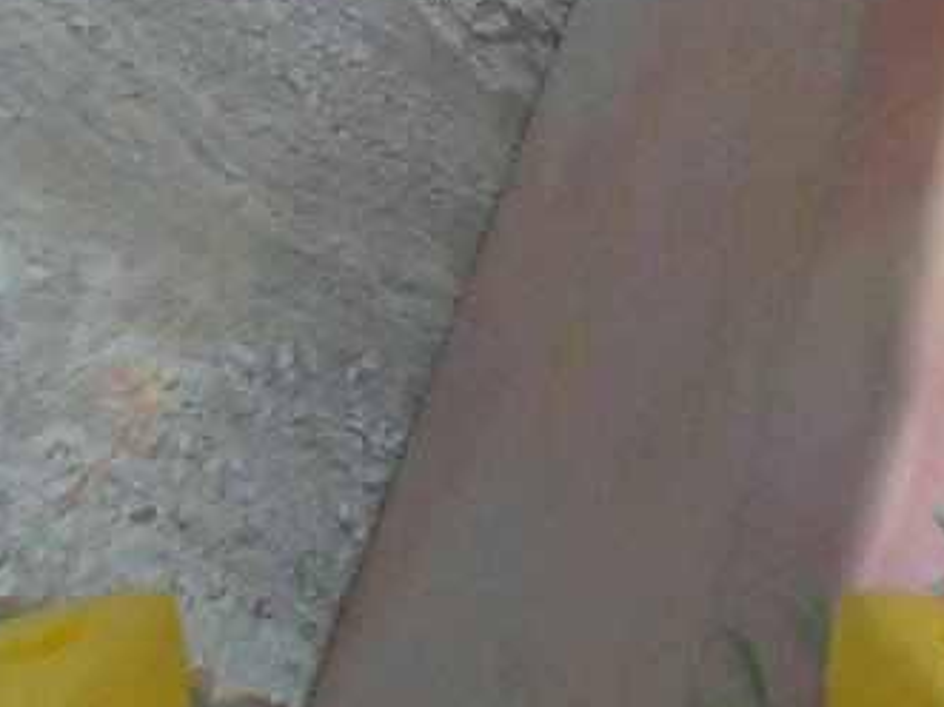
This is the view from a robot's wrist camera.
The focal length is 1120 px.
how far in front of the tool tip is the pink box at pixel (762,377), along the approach 3.1 cm forward.
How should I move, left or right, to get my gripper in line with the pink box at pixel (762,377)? Easy: right.
